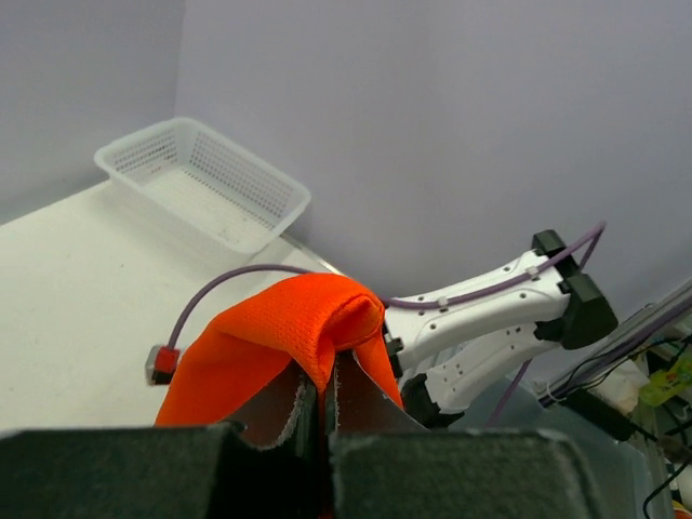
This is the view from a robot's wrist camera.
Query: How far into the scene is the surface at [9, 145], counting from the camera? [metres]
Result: 0.654 m
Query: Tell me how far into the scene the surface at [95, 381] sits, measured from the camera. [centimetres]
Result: 59.0 cm
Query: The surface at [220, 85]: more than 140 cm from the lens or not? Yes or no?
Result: no
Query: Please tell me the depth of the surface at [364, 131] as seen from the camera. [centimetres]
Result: 79.7 cm
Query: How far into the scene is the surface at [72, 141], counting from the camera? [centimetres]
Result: 75.6 cm
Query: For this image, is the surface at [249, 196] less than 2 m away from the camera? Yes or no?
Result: yes
